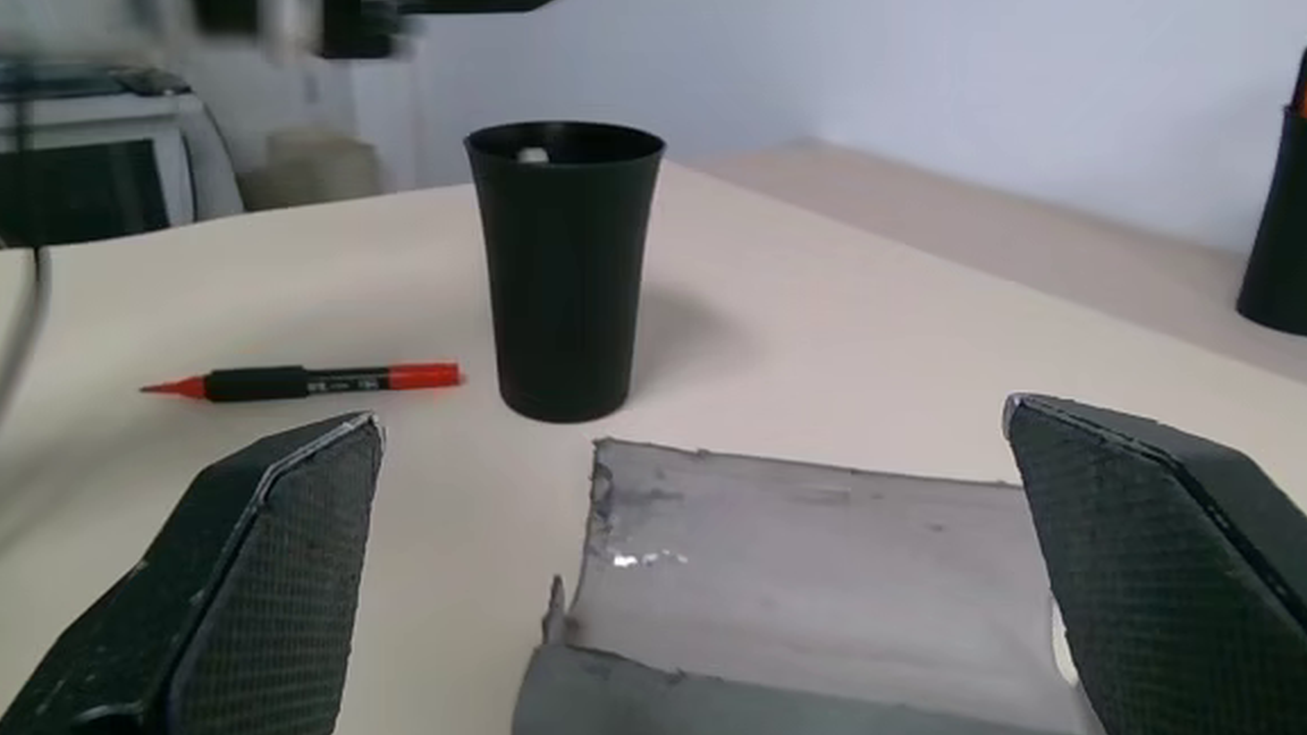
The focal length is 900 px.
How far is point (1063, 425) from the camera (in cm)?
8.6
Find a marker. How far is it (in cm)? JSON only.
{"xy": [239, 384], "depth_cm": 39.4}
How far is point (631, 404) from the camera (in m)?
0.407
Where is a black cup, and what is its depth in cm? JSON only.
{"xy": [561, 289], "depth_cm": 35.7}
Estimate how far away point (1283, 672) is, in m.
0.060
